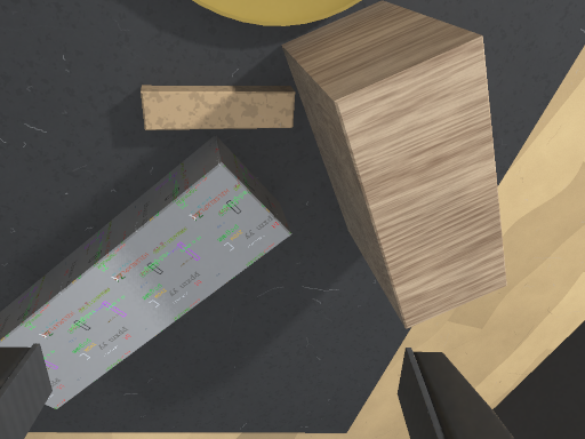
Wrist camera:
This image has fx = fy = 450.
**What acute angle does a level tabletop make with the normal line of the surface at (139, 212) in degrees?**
0 deg.

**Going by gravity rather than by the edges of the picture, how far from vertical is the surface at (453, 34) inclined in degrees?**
0 deg.

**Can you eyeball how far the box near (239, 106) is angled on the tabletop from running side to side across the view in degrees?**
4 deg.

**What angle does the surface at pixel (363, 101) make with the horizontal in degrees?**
0 deg.

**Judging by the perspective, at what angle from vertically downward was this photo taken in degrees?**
35 deg.

